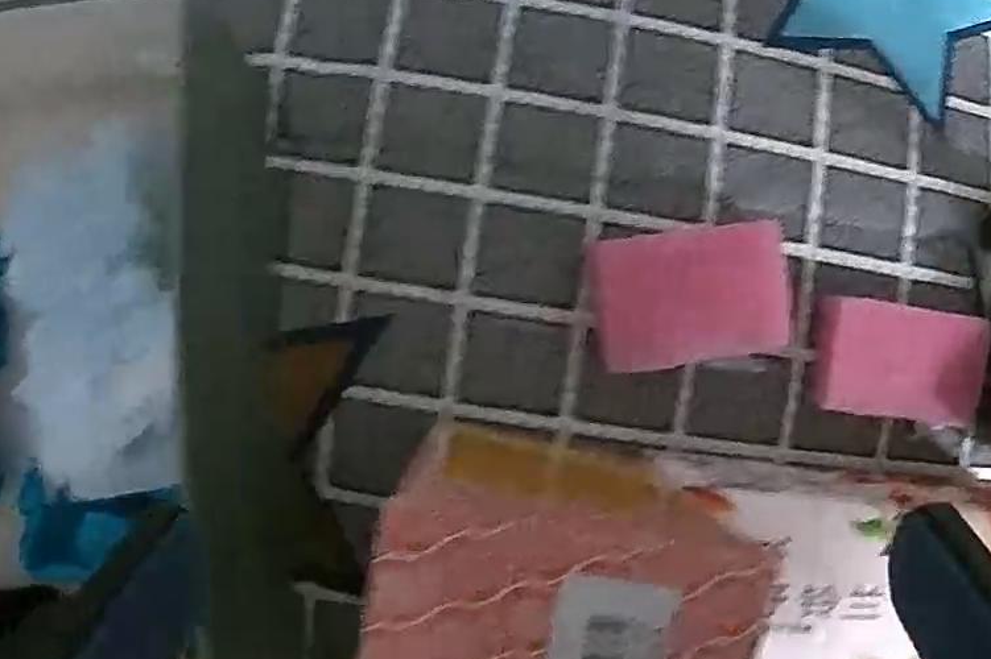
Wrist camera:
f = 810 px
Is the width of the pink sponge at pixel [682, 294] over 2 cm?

Yes.

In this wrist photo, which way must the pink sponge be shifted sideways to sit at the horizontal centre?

left

